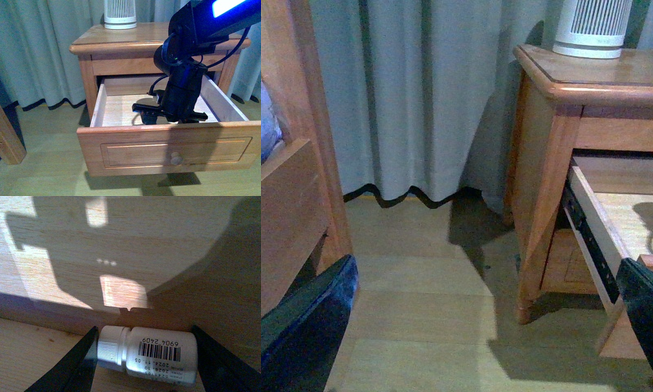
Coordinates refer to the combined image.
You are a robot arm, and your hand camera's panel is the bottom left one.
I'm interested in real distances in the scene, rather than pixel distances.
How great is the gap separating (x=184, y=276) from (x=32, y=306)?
0.121 metres

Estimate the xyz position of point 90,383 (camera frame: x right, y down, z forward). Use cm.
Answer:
(-2.1, 4.6, 8.5)

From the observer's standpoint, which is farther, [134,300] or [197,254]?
[134,300]

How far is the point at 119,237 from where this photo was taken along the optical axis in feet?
0.270

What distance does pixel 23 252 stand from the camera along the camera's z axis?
0.105m

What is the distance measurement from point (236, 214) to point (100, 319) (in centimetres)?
9.8

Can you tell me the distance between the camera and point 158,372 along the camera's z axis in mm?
85

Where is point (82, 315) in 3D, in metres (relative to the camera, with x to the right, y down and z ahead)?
(-0.036, 0.015, 0.122)

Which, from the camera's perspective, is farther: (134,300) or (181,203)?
(134,300)

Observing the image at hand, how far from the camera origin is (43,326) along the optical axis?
0.478ft

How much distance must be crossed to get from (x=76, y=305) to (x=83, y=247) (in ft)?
0.151

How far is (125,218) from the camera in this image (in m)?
0.077

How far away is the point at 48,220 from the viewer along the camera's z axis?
88mm

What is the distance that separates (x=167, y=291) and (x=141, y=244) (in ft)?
0.097

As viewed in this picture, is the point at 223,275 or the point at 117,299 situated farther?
the point at 117,299

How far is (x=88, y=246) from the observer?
0.090 meters

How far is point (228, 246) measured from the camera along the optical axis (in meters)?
0.070
